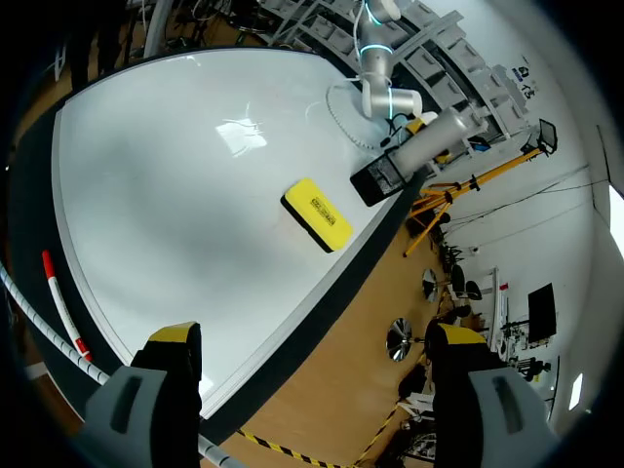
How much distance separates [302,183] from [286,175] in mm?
40

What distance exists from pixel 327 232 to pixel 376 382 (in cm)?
148.4

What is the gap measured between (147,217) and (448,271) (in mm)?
3001

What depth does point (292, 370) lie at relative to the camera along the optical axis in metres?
0.220

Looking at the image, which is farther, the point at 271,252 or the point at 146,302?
the point at 271,252

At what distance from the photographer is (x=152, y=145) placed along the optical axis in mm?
192

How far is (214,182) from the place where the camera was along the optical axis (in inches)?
9.30

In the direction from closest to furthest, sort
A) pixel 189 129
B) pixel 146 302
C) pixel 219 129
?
pixel 146 302 → pixel 189 129 → pixel 219 129

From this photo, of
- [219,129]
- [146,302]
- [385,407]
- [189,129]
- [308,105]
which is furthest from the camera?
[385,407]

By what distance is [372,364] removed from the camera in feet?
4.073

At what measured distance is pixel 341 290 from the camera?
0.303 m

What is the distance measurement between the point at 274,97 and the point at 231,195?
0.263 meters

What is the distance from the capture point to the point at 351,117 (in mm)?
490

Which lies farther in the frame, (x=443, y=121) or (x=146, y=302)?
(x=443, y=121)

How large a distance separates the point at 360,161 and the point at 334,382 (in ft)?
4.023

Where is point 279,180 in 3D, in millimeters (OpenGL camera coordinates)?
(-56, 86, -294)

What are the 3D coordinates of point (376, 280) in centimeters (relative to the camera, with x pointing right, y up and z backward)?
(45.3, -31.4, -148.7)

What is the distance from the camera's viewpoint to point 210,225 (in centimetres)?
21.9

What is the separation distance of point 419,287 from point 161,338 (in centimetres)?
211.6

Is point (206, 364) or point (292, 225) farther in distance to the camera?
point (292, 225)

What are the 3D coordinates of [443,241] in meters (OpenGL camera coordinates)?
(1.674, -0.035, -2.362)

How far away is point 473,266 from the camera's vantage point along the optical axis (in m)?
2.352

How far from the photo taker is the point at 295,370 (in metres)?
0.223
